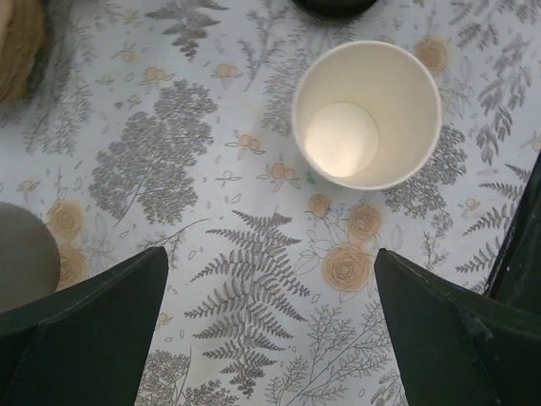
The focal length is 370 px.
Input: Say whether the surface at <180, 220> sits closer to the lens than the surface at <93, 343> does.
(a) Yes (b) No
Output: (b) No
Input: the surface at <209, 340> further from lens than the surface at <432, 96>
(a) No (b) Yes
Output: (b) Yes
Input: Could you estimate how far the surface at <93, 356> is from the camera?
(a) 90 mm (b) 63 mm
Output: (a) 90 mm
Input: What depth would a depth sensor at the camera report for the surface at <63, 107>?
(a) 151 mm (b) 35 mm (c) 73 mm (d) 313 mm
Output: (d) 313 mm
